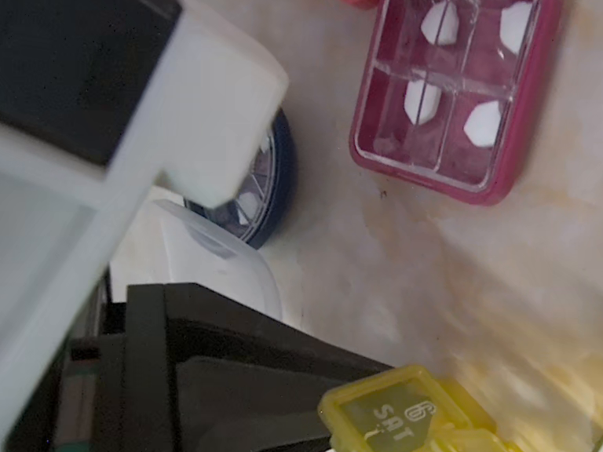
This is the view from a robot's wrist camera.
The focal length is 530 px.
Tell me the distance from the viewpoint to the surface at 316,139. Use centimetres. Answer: About 24.3 cm
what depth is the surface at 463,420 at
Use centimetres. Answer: About 14.7 cm
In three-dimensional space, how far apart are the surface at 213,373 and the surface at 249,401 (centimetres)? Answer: About 1.1 cm
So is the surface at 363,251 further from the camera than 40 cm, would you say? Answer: No
